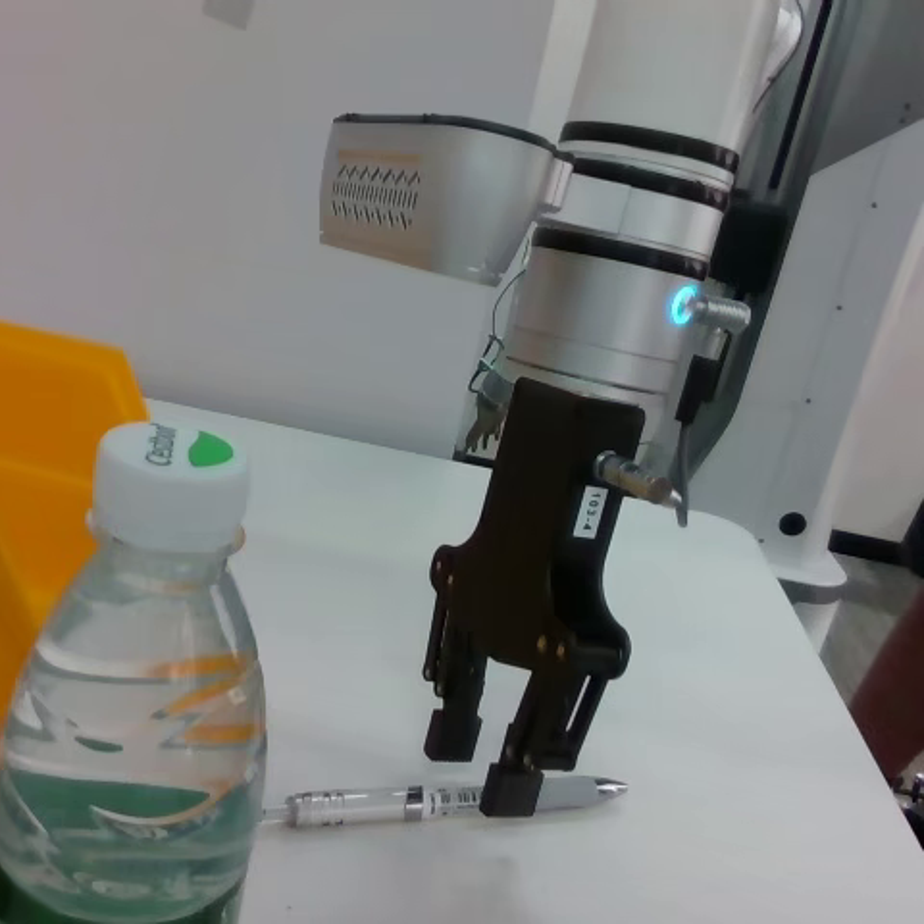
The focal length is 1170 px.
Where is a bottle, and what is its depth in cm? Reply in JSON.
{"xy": [145, 711], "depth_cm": 23.8}
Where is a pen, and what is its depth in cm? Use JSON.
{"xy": [395, 803], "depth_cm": 42.6}
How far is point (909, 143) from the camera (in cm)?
179.2
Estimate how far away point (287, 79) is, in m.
0.771
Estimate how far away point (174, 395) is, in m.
0.861
